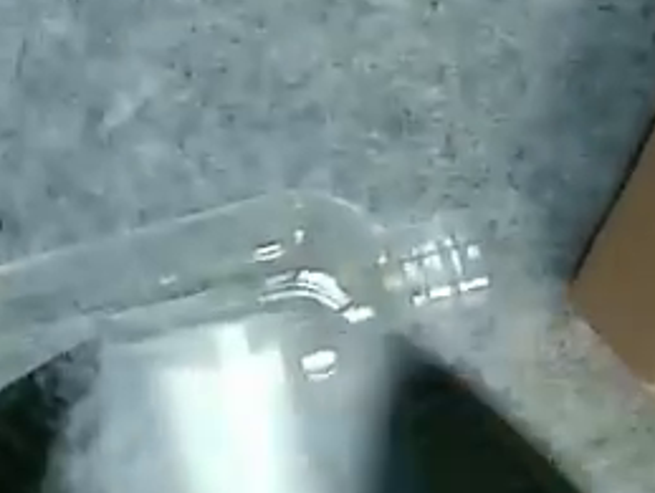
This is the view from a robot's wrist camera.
shallower of pixel <34, 190> and pixel <590, 426>: pixel <34, 190>
camera depth of pixel <469, 155>: 227 mm
which farther pixel <380, 443> vs pixel <542, 380>: pixel <542, 380>
depth to pixel <625, 261>: 223 mm
depth to pixel <178, 1>: 207 mm
